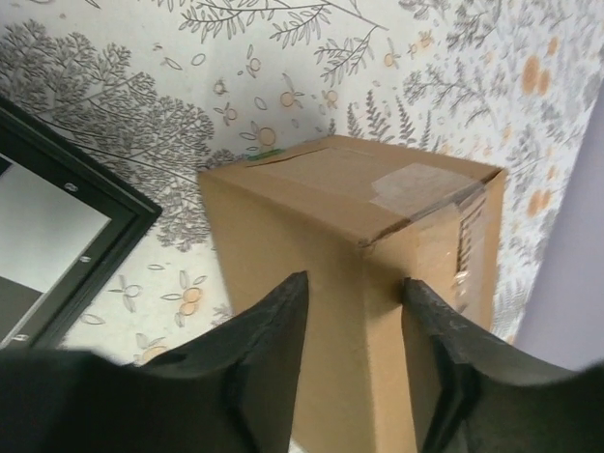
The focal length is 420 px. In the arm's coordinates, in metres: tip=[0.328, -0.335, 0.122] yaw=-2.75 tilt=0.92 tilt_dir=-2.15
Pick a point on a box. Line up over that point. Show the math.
Box: pixel (365, 212)
Where the gripper would land: (357, 288)
Gap right in the picture ≈ 0.010 m
Gap up in the picture ≈ 0.024 m
Picture right, in the arm's axes = (cos(yaw), sin(yaw)) = (cos(-2.75), sin(-2.75)) = (-0.924, -0.382)
Picture up, in the arm's axes = (-sin(yaw), cos(yaw)) = (0.382, -0.924)
Move = gap right × picture right + gap up × picture up = 0.010 × (-0.924, -0.382) + 0.024 × (0.382, -0.924) = (0.000, -0.026) m
New position = tip + move = (0.328, -0.335) + (0.000, -0.026) = (0.328, -0.361) m
Distance to move = √(0.000² + (-0.026)²) = 0.026 m
Lined up before the move (within 0.02 m)? 0.026 ≥ 0.02, so no
